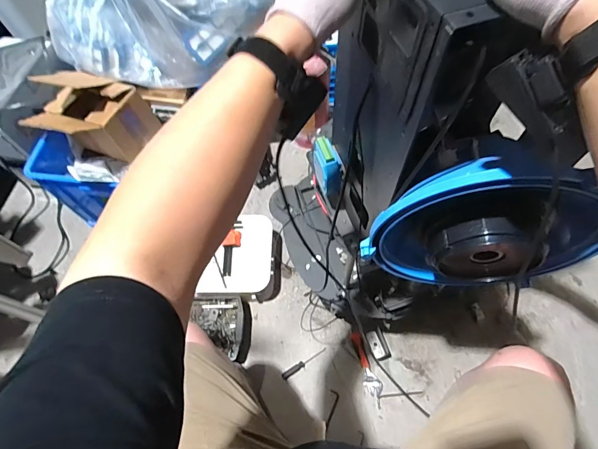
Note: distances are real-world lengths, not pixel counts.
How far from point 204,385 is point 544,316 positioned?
980mm

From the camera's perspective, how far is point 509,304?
105.8cm

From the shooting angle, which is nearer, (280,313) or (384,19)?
(384,19)

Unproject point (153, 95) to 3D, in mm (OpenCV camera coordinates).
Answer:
(-434, -385, 1078)

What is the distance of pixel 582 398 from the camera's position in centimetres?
95.4

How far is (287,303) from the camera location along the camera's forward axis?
109.6 cm

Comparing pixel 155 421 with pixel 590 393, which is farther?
pixel 590 393

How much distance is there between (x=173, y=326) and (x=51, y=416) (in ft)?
0.28

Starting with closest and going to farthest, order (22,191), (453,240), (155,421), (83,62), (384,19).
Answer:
(155,421) → (384,19) → (453,240) → (83,62) → (22,191)

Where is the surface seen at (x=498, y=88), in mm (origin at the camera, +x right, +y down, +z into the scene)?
(165, -113, 296)

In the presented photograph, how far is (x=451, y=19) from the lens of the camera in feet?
0.90

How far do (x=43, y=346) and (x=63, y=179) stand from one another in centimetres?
99.7

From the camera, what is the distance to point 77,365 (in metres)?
0.20

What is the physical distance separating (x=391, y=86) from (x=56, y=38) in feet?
3.71

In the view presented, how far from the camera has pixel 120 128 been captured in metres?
0.96

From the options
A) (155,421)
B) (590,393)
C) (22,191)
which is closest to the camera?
(155,421)

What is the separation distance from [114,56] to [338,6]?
0.97m

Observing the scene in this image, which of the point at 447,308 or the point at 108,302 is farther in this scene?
the point at 447,308

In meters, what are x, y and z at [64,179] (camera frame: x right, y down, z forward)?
(-0.667, -0.129, 1.036)

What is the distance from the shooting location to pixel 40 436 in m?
0.17

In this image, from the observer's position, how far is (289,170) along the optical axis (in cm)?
135.5

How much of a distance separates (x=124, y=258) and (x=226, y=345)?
2.667 ft

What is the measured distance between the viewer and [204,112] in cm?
29.5
